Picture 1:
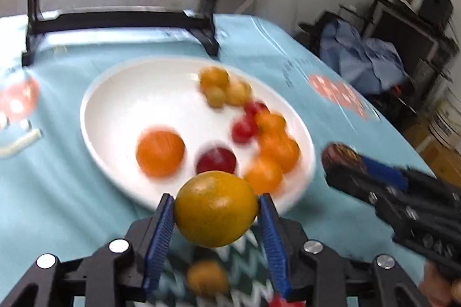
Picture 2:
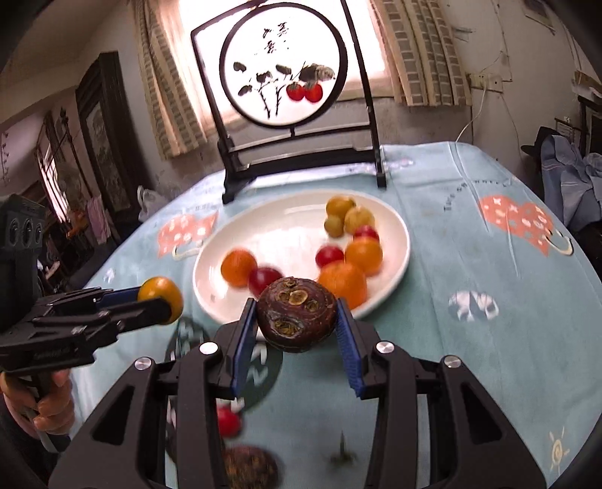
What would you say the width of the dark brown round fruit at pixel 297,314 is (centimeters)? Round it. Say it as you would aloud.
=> four centimetres
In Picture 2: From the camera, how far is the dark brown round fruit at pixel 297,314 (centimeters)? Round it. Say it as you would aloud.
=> eleven centimetres
